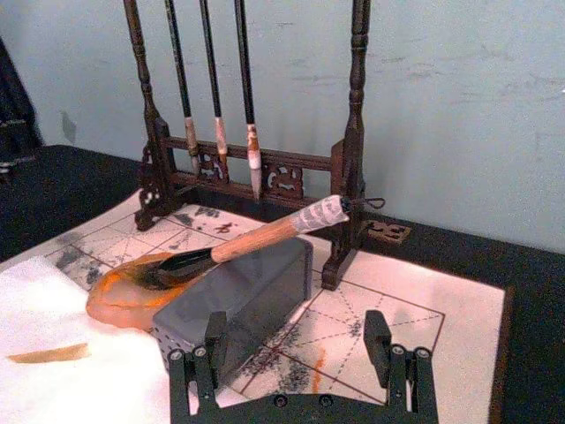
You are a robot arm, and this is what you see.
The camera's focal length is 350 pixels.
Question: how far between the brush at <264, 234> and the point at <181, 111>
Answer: around 41.7 centimeters

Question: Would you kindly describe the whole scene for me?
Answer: A calligraphy or painting setup is arranged on a surface covered with a pale, ink-stained sheet marked with grid lines. Several brushes hang from a dark carved wooden rack, and a larger brush lies across a grey box and an orange-stained dish. Black gripper fingers are visible at the bottom, and a pale blue-grey wall is behind everything.

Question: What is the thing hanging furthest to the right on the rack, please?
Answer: A brush with a dark handle.

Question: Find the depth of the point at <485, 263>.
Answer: around 33.8 centimeters

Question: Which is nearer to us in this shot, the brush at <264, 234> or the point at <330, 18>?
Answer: the brush at <264, 234>

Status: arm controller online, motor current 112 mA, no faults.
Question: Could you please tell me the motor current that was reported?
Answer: The reported motor current is 112 mA.

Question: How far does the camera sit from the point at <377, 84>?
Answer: around 37.6 centimeters

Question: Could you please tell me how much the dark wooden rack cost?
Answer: I'm sorry, but the photo can't tell me what the rack cost.

